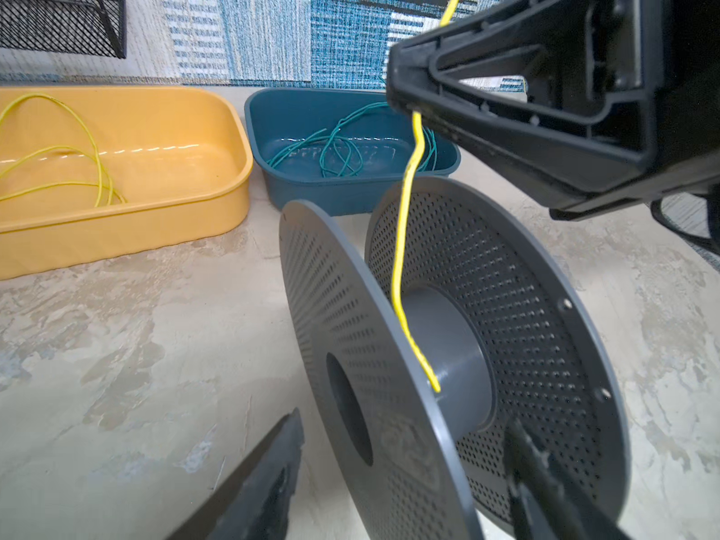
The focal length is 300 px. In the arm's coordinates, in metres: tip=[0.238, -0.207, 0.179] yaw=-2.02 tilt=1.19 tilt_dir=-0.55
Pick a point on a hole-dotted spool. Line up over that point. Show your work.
Hole-dotted spool: at (525, 328)
Where the gripper would land: (343, 494)
Offset right in the picture ≈ 0.047 m
Offset up in the picture ≈ 0.034 m
Picture right, in the arm's axes = (cos(yaw), sin(yaw)) = (cos(-2.02), sin(-2.02)) = (-0.434, -0.901)
Picture up, in the arm's axes = (-sin(yaw), cos(yaw)) = (0.901, -0.434)
Move = offset right × picture right + offset up × picture up = 0.047 × (-0.434, -0.901) + 0.034 × (0.901, -0.434) = (0.010, -0.057) m
Goal = tip + move = (0.238, -0.207) + (0.010, -0.057) = (0.248, -0.264) m
Length of the move = √(0.010² + (-0.057)²) = 0.058 m
Lined up before the move (within 0.02 m)? 0.058 ≥ 0.02, so no
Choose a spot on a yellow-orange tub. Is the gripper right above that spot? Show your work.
Yellow-orange tub: at (127, 210)
Where the gripper would land: (343, 494)
Offset right in the picture ≈ -0.189 m
Offset up in the picture ≈ 0.157 m
Picture right, in the arm's axes = (cos(yaw), sin(yaw)) = (cos(-2.02), sin(-2.02)) = (-0.434, -0.901)
Picture up, in the arm's axes = (-sin(yaw), cos(yaw)) = (0.901, -0.434)
Move = offset right × picture right + offset up × picture up = -0.189 × (-0.434, -0.901) + 0.157 × (0.901, -0.434) = (0.223, 0.102) m
Goal = tip + move = (0.238, -0.207) + (0.223, 0.102) = (0.461, -0.105) m
Length of the move = √(0.223² + 0.102²) = 0.245 m
Lined up (within 0.02 m)? 0.245 ≥ 0.02, so no
